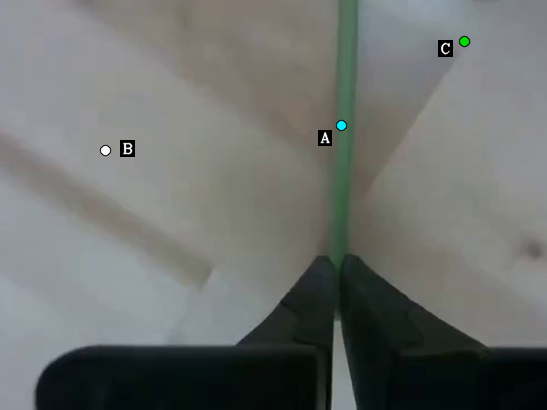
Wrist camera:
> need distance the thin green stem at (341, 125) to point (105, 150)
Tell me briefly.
I get 2.7 in.
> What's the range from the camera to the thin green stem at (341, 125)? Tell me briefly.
The camera is 3.8 in from the thin green stem at (341, 125).
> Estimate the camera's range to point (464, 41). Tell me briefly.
Looks like 3.4 in.
